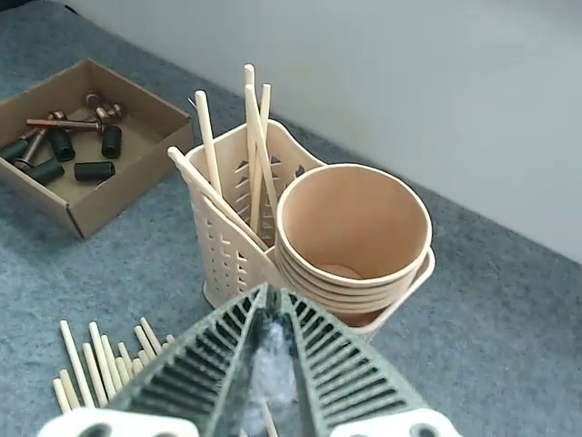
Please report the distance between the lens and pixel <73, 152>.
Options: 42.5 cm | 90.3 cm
42.5 cm
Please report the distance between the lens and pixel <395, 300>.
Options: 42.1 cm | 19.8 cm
19.8 cm
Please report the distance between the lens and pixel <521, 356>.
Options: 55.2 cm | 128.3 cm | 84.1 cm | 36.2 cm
36.2 cm
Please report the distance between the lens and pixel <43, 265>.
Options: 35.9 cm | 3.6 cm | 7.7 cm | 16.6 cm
35.9 cm
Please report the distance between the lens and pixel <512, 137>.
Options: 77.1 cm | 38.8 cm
38.8 cm
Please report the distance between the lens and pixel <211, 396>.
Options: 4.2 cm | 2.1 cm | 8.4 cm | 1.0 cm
8.4 cm
